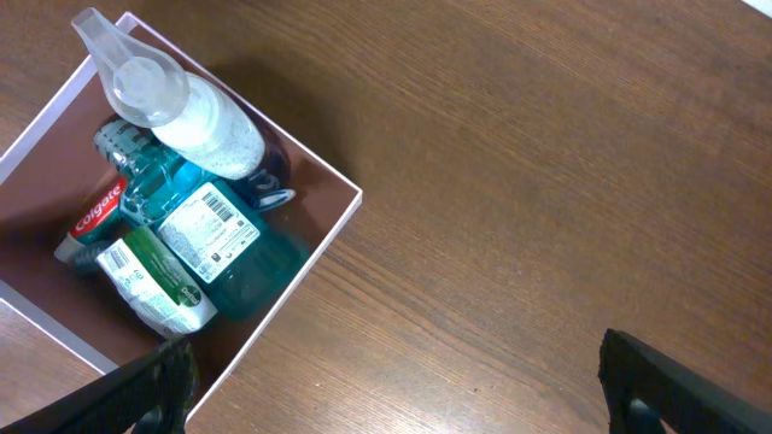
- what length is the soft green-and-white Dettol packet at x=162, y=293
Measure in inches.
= 3.3
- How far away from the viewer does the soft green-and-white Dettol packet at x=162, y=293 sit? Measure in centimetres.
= 27.9
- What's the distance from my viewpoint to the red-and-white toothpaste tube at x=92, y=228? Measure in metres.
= 0.310
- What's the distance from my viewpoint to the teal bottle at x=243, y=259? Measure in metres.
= 0.301
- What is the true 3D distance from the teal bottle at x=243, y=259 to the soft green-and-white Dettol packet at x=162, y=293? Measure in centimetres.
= 5.9
